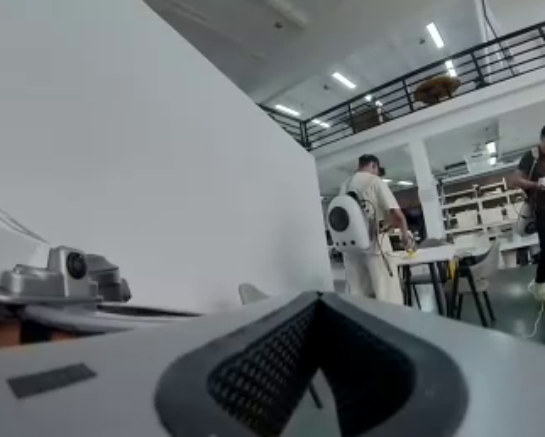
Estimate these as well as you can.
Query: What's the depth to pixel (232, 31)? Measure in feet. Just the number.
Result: 16.0
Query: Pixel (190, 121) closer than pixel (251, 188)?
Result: yes
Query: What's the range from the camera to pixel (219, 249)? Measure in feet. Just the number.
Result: 6.3
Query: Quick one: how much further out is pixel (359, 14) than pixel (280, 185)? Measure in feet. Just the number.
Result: 4.2
